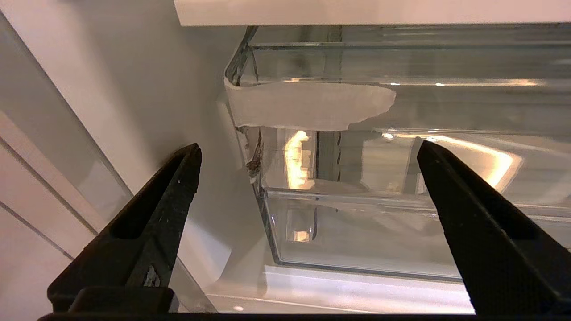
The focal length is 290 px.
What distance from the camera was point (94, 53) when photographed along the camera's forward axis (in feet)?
0.315

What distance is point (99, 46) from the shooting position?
0.096m

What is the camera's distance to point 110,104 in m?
0.107

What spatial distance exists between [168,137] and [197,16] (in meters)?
0.055

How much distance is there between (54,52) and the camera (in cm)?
9.2

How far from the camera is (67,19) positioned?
0.087 m

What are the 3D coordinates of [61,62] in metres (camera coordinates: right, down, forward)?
(-0.074, -0.033, 0.094)

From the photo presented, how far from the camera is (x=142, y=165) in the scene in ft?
0.398

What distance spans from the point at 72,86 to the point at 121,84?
0.050ft

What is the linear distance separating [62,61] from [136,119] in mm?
30

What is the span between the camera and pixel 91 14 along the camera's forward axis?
90 mm

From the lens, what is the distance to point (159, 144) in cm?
12.4

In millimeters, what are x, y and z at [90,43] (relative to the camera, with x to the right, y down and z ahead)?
(-64, -39, 94)

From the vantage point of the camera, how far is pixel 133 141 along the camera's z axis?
0.387ft

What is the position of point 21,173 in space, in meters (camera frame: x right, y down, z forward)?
(-0.168, 0.008, 0.181)
